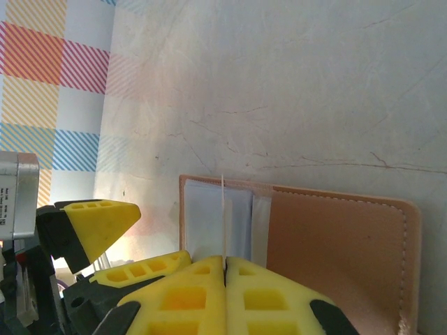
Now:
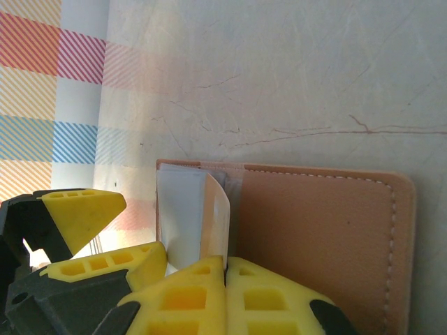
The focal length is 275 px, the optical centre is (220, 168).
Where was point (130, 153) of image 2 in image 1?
[142, 165]
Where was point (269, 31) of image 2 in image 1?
[296, 73]
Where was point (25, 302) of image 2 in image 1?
[83, 305]
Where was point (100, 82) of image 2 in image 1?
[103, 92]
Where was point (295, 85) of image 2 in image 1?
[321, 122]
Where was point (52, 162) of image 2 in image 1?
[51, 169]
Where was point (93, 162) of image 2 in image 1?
[94, 170]
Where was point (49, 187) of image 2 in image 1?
[48, 194]
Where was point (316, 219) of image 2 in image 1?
[344, 233]
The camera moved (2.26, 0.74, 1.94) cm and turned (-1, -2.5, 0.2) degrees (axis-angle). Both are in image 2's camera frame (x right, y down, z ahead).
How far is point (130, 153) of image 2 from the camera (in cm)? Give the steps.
Match in image 1: (142, 165)
Lens distortion: small
Corrected for the turn = (142, 165) rotated by (1, 2.5, -0.2) degrees = (155, 161)
Parallax in x = 155 - 130 = 25 px
Pixels from centre = 155 - 220 = -65 px
Depth = (focal length * move right - pixels from centre * move ahead) / parallax = (275 * 2.26 - (-65) * 1.94) / 25 = (621.5 - (-126.1)) / 25 = 747.6 / 25 = 29.9 cm
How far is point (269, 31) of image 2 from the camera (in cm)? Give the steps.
Match in image 1: (296, 73)
Lens distortion: small
Corrected for the turn = (296, 73) rotated by (1, 2.5, -0.2) degrees = (309, 66)
Parallax in x = 309 - 269 = 40 px
Pixels from centre = 309 - 220 = 89 px
Depth = (focal length * move right - pixels from centre * move ahead) / parallax = (275 * 2.26 - 89 * 1.94) / 40 = (621.5 - 172.66) / 40 = 448.84 / 40 = 11.2 cm
